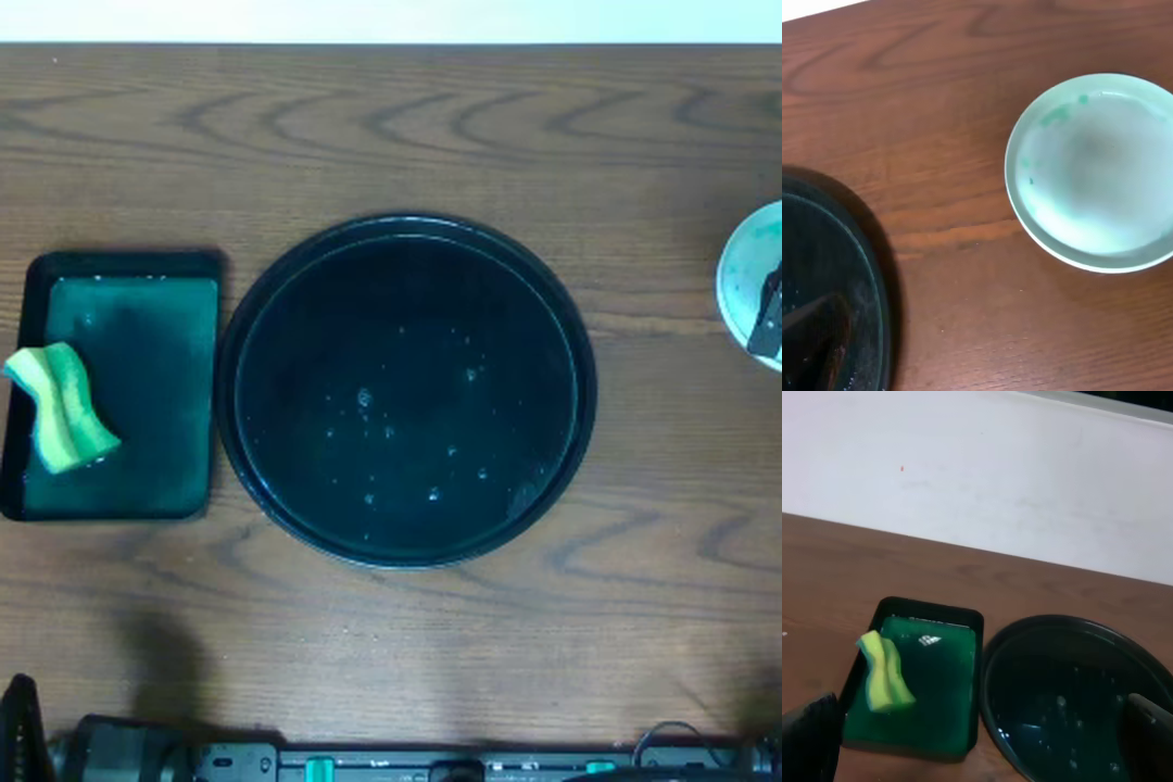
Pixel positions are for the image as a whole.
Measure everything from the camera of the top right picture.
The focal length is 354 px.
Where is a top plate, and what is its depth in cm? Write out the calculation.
Location: (1109, 168)
Endpoints: (1110, 74), (1110, 273)
Size in pixels = 273 − 74 = 199 px
Actual size ≈ 19.1 cm
Distance from the camera = focal length × actual size ÷ size in pixels = 354 × 19.1 ÷ 199 = 34.0 cm
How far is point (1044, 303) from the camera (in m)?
0.312
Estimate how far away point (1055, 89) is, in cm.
34.6
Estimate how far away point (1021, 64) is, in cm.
39.6
